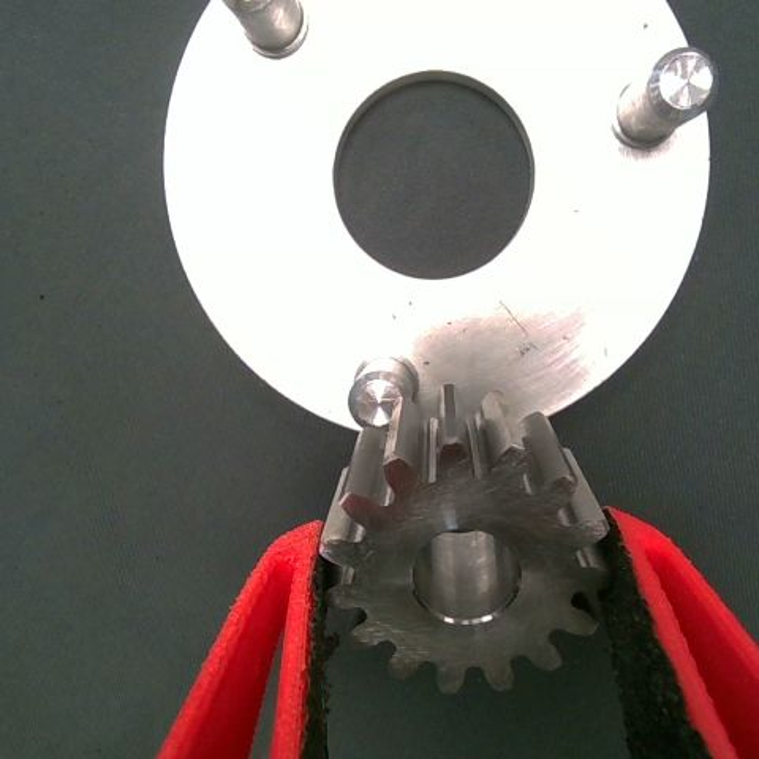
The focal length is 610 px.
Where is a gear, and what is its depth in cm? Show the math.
Pixel: (465, 525)
Endpoints: (343, 607), (582, 478)
Apparent size = sqrt((582 - 343)**2 + (607 - 478)**2) = 272 px
Physical size ~ 3.8 cm
Depth = focal length * physical size / apparent size = 610 * 3.8 / 272 = 8.5 cm
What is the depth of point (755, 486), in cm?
17.3
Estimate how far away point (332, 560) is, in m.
0.08
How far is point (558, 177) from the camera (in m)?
0.15
